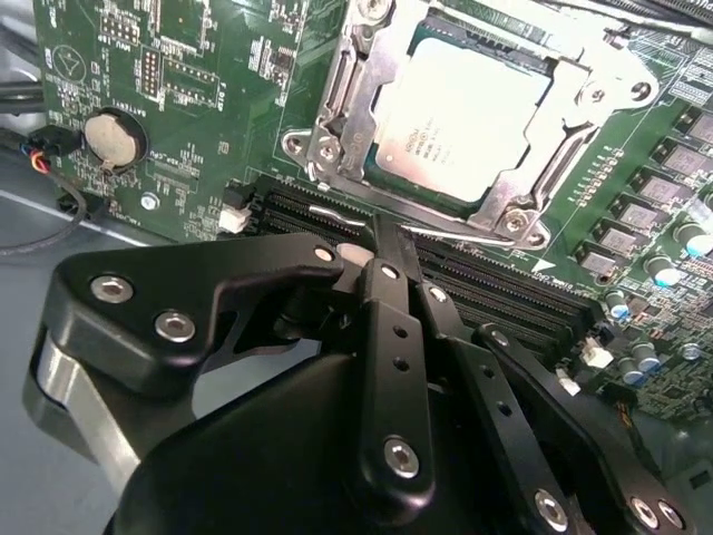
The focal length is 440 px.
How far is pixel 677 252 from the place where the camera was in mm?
158

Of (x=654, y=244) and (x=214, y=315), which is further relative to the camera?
(x=654, y=244)

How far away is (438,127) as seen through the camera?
139mm

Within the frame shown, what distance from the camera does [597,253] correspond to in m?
0.157

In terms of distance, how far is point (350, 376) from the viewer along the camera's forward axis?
84 mm

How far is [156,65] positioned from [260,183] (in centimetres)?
5.3

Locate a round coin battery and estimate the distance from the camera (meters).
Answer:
(114,137), 0.163 meters

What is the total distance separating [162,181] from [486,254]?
0.437ft

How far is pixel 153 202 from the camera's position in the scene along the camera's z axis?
18.3 cm

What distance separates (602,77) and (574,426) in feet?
0.324

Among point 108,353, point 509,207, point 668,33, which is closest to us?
point 108,353

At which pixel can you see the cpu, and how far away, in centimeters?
(464, 110), 13.5 centimeters

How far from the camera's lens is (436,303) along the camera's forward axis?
4.69 inches

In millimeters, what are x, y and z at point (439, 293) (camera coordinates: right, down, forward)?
(24, 8, 125)

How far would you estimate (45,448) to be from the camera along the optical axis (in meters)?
0.120

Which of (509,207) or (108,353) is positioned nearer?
(108,353)

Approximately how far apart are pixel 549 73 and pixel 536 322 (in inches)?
3.93

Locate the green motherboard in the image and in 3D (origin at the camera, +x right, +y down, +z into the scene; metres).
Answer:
(167, 100), at (-0.068, -0.059, 0.158)

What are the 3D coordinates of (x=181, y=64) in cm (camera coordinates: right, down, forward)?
(-6.0, -6.9, 15.0)

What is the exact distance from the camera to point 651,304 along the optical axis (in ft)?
0.564
